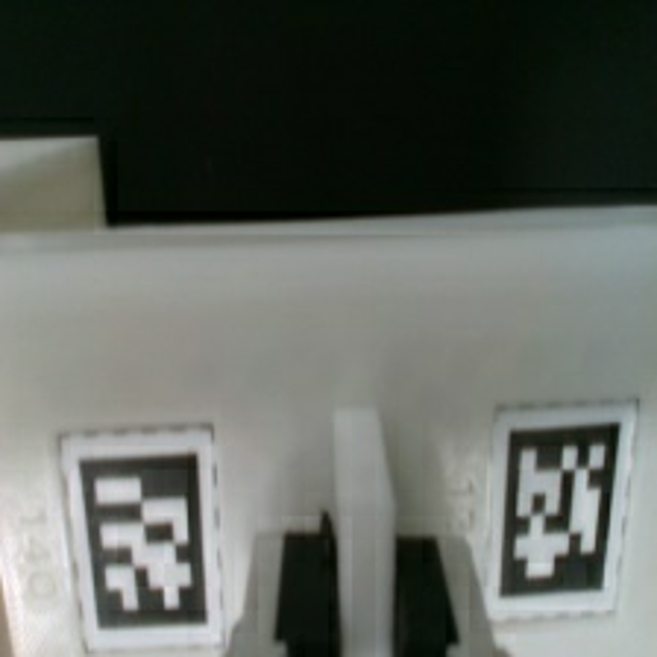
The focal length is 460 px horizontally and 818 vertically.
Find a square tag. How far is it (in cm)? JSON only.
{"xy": [142, 505], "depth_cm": 8.2}
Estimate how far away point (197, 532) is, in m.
0.083
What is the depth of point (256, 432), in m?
0.081
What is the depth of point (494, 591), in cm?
8.8
